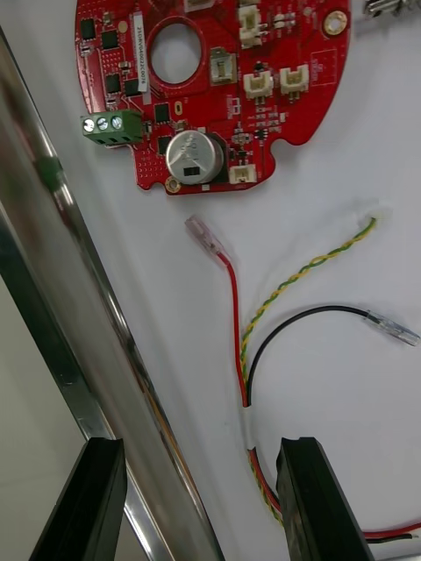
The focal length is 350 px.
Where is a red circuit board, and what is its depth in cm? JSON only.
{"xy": [210, 88], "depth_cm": 11.3}
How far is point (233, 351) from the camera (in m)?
0.15
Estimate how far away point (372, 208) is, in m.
0.13
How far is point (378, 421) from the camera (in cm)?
15.2
